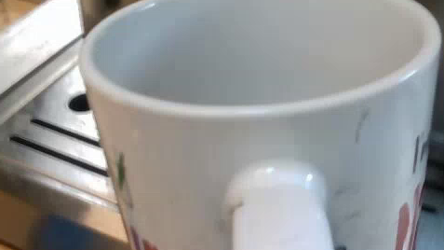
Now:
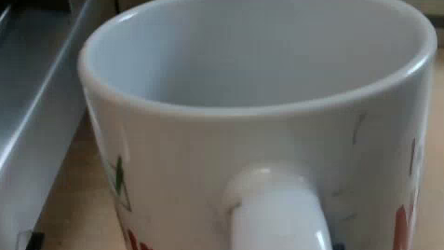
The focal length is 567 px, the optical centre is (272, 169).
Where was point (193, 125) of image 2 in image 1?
moved
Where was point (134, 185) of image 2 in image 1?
moved
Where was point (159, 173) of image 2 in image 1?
moved
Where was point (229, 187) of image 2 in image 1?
moved
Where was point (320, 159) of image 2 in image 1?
moved
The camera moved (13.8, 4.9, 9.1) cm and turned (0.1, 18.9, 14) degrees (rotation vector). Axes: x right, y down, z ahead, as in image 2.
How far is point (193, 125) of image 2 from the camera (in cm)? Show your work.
Match in image 1: it moved, so can't triangulate
Estimated depth ≈ 10.1 cm
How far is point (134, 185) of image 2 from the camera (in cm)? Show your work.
Match in image 1: it moved, so can't triangulate
Estimated depth ≈ 11.8 cm
